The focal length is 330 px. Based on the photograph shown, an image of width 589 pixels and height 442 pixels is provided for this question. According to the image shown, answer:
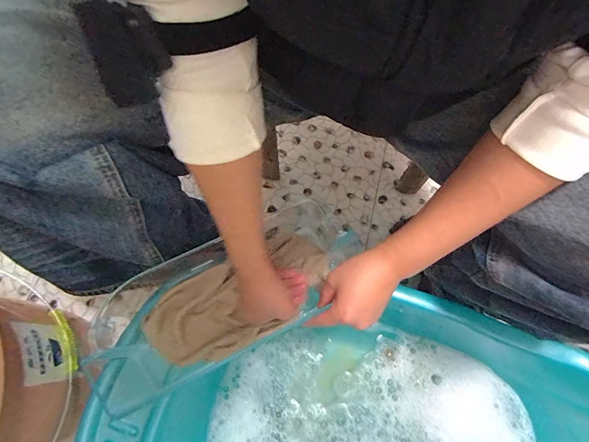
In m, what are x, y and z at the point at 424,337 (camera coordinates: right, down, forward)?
(0.227, 0.201, 0.562)

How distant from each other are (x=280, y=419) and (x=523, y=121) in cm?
53.8

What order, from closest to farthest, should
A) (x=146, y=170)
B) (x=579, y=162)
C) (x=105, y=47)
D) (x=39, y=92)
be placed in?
(x=105, y=47), (x=579, y=162), (x=39, y=92), (x=146, y=170)

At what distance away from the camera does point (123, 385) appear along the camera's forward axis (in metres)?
0.43

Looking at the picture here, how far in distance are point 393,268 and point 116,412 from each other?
1.262ft

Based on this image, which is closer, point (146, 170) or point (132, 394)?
point (146, 170)

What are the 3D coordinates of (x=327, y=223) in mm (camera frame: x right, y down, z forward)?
(72, 5, 697)

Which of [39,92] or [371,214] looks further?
[371,214]

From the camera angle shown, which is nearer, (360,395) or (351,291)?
(351,291)

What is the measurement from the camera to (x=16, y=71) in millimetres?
268

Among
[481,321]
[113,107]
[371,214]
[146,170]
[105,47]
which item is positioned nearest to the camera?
[105,47]

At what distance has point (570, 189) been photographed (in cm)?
24.8

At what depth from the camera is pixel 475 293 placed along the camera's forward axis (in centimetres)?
41.5

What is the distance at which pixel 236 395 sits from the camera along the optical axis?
560 millimetres

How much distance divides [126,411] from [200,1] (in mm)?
458

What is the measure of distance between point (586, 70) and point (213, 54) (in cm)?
24.2

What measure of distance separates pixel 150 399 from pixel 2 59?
1.267 ft

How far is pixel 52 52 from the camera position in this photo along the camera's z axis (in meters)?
0.28

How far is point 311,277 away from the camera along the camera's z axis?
17.57 inches

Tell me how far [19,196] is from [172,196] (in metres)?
0.12

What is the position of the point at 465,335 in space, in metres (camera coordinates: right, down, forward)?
(0.291, 0.194, 0.543)

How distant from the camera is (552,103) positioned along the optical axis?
0.22 meters

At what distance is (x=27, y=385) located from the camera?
1.353ft
